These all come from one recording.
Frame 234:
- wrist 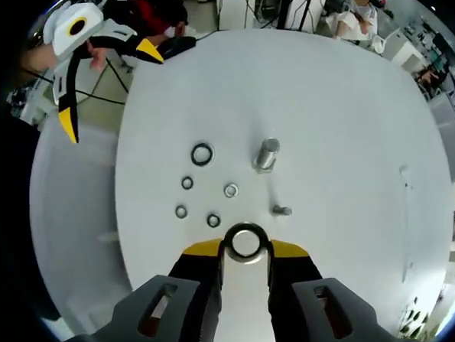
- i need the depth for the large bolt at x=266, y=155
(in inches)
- 6.9 in
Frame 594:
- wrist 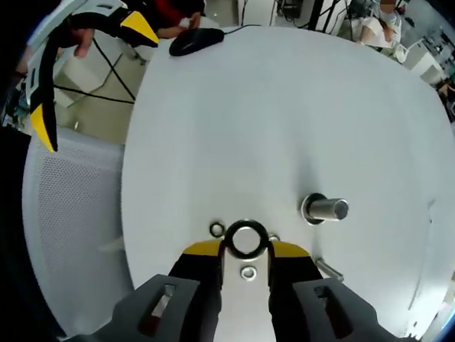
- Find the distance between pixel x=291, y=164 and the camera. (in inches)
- 7.2 in
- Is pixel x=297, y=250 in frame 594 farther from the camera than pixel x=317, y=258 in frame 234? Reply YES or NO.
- NO
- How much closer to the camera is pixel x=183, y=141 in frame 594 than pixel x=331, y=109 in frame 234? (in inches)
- 1.5 in
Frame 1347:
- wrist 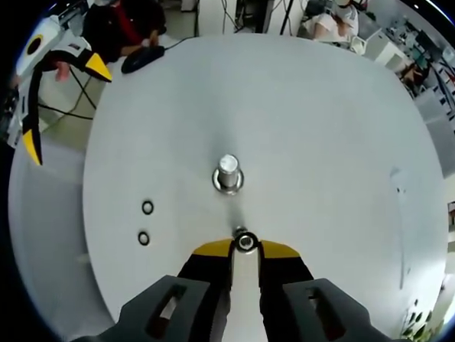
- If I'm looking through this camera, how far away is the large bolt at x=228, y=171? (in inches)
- 5.4 in
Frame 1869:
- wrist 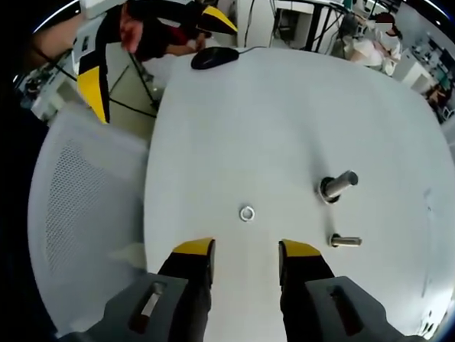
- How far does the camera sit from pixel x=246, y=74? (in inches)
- 11.4 in
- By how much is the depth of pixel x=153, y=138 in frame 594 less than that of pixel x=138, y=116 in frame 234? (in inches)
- 2.2 in
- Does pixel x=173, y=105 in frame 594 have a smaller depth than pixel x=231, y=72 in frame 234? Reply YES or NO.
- YES
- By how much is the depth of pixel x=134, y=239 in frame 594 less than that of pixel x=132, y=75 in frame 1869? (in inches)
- 49.0 in
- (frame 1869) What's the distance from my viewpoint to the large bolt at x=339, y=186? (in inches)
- 5.7 in
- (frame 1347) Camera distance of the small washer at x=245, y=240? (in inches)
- 4.9 in
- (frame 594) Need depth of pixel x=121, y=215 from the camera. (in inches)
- 7.8 in
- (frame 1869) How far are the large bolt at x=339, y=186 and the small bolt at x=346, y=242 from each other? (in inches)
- 2.6 in
